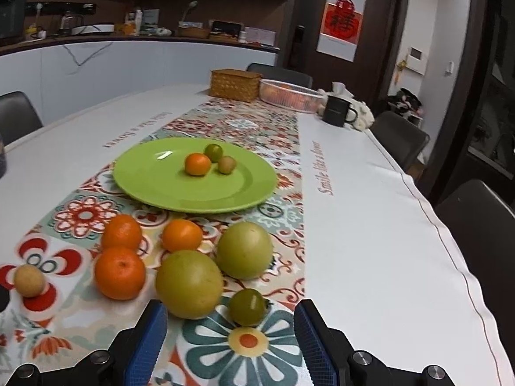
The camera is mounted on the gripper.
> Would you say the small green fruit at [247, 305] is wider than 6 cm? Reply YES or NO.
NO.
> How far are the green plate at [156, 185] and the small green fruit at [247, 305] from each other, in centimetres? No need to be exact.
21 cm.
> The small green fruit at [247, 305] vs the green plate, which is nearer the lens?
The small green fruit.
> Camera distance of the small tan fruit at [29, 280], in centimetres? No need to be exact.
17 cm.
